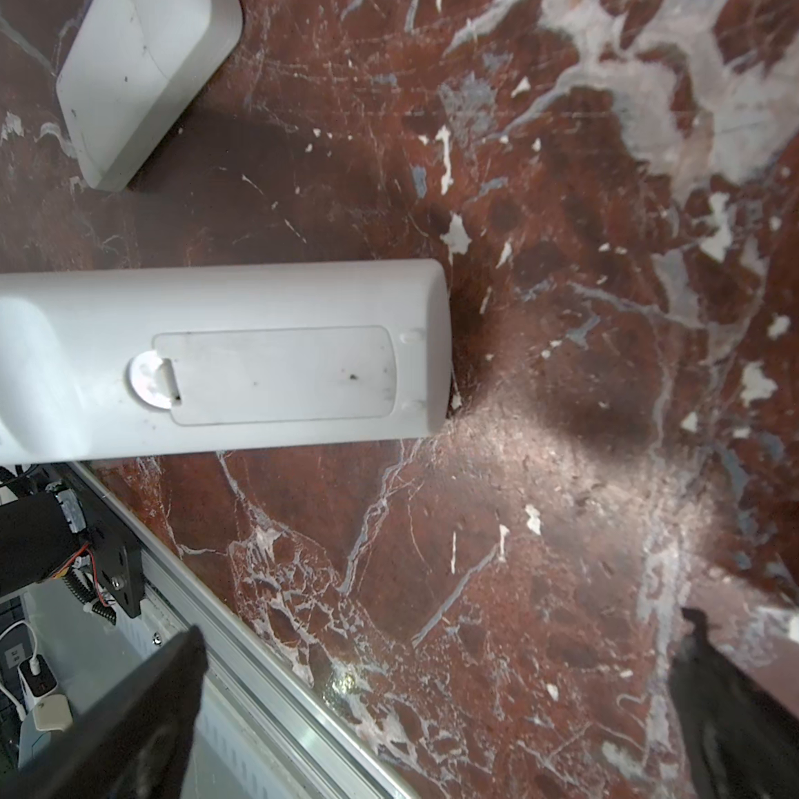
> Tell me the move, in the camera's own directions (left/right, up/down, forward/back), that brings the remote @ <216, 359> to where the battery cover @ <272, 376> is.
13 mm to the right, then 4 mm down, then 2 mm forward
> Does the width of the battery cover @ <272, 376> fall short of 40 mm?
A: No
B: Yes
B
